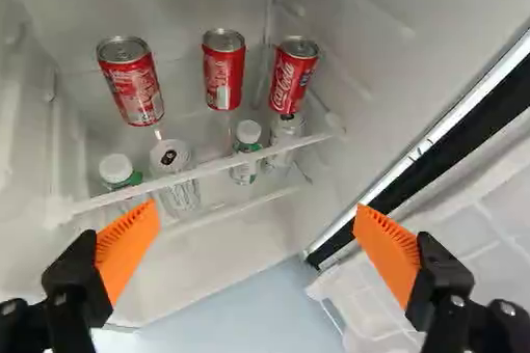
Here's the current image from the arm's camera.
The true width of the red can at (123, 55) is 5.5 cm.
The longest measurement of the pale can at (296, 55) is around 10.9 cm.
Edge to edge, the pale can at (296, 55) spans 5.0 cm.
